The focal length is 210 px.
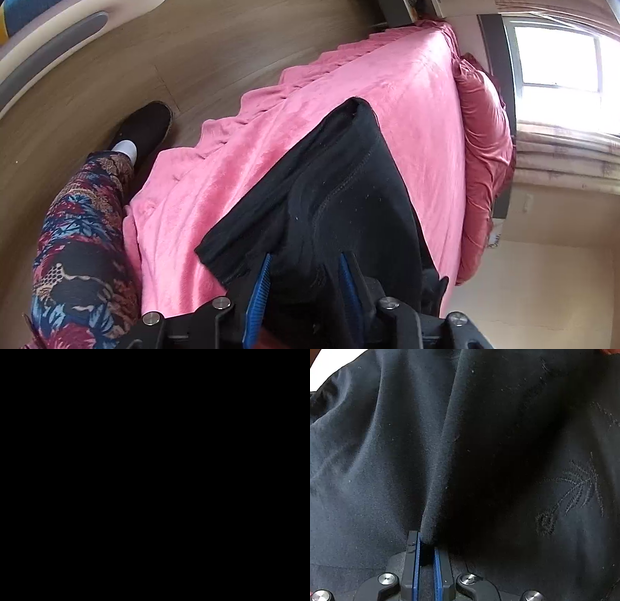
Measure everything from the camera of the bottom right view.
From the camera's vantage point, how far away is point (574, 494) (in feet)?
0.37

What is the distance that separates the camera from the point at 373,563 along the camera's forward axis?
132mm

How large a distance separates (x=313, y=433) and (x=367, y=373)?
79mm

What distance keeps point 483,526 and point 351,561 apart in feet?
0.34

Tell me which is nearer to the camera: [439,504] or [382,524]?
[439,504]

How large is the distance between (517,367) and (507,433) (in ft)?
0.13

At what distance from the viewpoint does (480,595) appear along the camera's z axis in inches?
2.70

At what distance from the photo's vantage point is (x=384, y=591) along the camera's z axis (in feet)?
0.22

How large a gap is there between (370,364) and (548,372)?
0.14 m

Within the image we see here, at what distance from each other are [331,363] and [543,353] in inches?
17.57

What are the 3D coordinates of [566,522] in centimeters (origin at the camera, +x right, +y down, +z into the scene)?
(5.8, 2.5, 11.0)

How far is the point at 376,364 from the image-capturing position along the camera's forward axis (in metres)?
0.15

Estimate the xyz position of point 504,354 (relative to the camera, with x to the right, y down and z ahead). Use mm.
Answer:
(25, -66, 104)

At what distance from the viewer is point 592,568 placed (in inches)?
3.69

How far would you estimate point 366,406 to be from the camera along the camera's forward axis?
15.3 centimetres

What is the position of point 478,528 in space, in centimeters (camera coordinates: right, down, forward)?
(0.8, 3.1, 12.3)

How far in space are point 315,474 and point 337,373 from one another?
101 mm

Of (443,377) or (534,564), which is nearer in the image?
(534,564)

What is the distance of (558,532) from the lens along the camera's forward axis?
11.0 centimetres

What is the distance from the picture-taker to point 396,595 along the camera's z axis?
0.225ft

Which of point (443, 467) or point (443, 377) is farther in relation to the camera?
point (443, 377)
